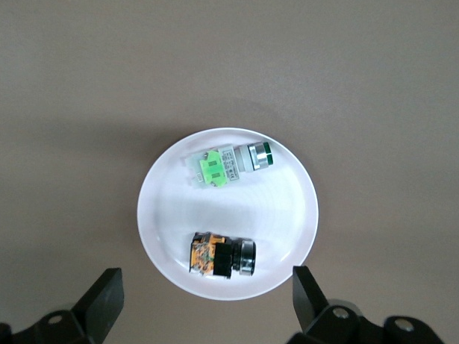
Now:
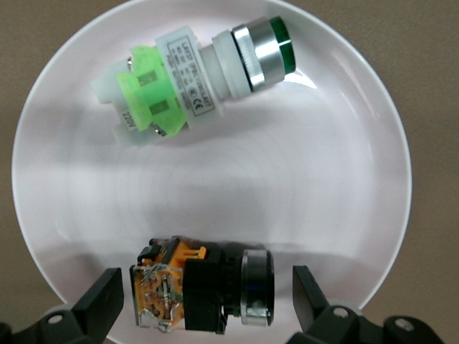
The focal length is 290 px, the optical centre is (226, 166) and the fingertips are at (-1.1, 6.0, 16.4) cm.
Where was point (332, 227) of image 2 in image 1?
[284, 233]
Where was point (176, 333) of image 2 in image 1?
[207, 276]
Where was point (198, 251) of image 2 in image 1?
[220, 239]
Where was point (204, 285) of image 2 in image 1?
[224, 253]
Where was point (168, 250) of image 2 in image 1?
[206, 237]
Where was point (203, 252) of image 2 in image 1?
[223, 240]
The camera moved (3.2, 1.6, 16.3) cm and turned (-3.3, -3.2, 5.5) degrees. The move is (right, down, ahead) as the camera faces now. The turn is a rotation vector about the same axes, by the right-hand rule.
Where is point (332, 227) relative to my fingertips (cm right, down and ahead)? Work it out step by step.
In image 1: (284, 233)
Lens distortion: small
Corrected for the turn = (284, 233) rotated by (3.3, 3.2, -5.5) degrees = (306, 210)
Disparity in x = 306 − 332 = -26 px
Pixels from centre = 306 − 226 = 80 px
Depth = (focal length × move right − pixels from centre × move ahead) ÷ disparity = (290 × 3.2 − 80 × 16.3) ÷ (-26) = (928 − 1304) ÷ (-26) = -376 ÷ (-26) = 14.5 cm
Right of the camera = (x − centre x) × depth ÷ focal length = (332 − 226) × 14.5 ÷ 290 = 5.3 cm
Down from the camera = (y − centre y) × depth ÷ focal length = (227 − 166) × 14.5 ÷ 290 = 3.0 cm
Offset = (right, down, depth) − fingertips = (5.3, 3.0, 14.5) − (-1.1, 6.0, 16.4) = (6.4, -3.0, -1.9) cm
Between the fingers? no
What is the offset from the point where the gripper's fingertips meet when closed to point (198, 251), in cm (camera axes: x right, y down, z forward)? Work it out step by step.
In image 1: (220, 239)
Lens distortion: small
Corrected for the turn = (220, 239) rotated by (3.3, 3.2, -5.5) degrees = (242, 221)
Disparity in x = 242 − 198 = 44 px
Pixels from centre = 242 − 226 = 16 px
Depth = (focal length × move right − pixels from centre × move ahead) ÷ disparity = (290 × 3.2 − 16 × 16.3) ÷ 44 = (928 − 260.8) ÷ 44 = 667.2 ÷ 44 = 15.2 cm
Right of the camera = (x − centre x) × depth ÷ focal length = (198 − 226) × 15.2 ÷ 290 = -1.5 cm
Down from the camera = (y − centre y) × depth ÷ focal length = (251 − 166) × 15.2 ÷ 290 = 4.5 cm
Offset = (right, down, depth) − fingertips = (-1.5, 4.5, 15.2) − (-1.1, 6.0, 16.4) = (-0.4, -1.5, -1.2) cm
Between the fingers? maybe
